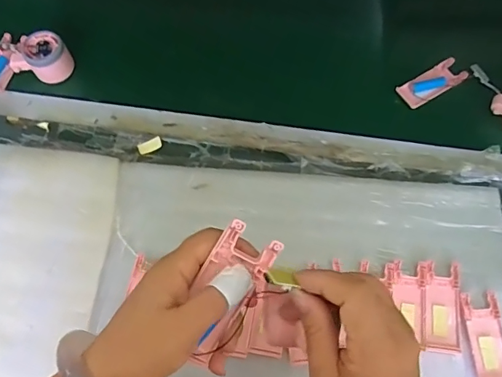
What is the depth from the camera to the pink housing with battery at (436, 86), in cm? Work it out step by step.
Edge pixels: (407, 104), (465, 70)
Physical span across the view ≈ 9.9 cm
Span in pixels = √((465 - 407)² + (104 - 70)²) = 67 px
Focal length ≈ 450 px
Depth = focal length · physical span / span in pixels = 450 · 9.9 / 67 = 66.5 cm
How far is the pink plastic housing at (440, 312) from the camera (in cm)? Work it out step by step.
Edge pixels: (453, 263), (452, 353)
Physical span across the view ≈ 10.6 cm
Span in pixels = √((453 - 452)² + (353 - 263)²) = 90 px
Depth = focal length · physical span / span in pixels = 450 · 10.6 / 90 = 53.0 cm
